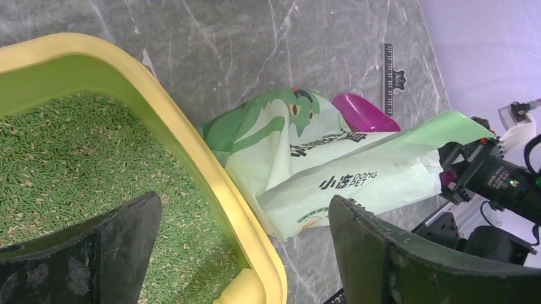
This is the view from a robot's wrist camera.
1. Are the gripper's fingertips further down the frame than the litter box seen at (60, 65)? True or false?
True.
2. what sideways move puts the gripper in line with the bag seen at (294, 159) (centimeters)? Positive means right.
+4.1
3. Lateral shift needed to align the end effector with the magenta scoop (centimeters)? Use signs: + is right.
+18.5
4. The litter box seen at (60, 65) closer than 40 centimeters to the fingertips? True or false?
True.
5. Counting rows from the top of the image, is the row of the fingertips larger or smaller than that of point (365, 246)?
Smaller.
